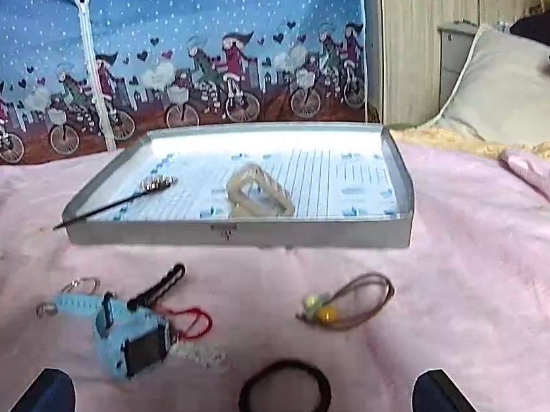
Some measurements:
Which way should the black-stemmed hairpin slide to get closer to the centre of the photo, left or right?
A: left
B: right
Answer:
B
Were the two exactly the same model, which would appear bigger in this gripper's view, the black-stemmed hairpin or the beaded hair elastic?
A: the black-stemmed hairpin
B: the beaded hair elastic
Answer:
B
If this shot were printed on clear film and looked at from the front, would the beaded hair elastic appear on the right or left of the black-stemmed hairpin?
A: left
B: right
Answer:
B
A robot must accept the correct claim about distance to the camera. Which does it accept: the black-stemmed hairpin is nearer or the beaded hair elastic is nearer?
A: the beaded hair elastic is nearer
B: the black-stemmed hairpin is nearer
Answer:
A
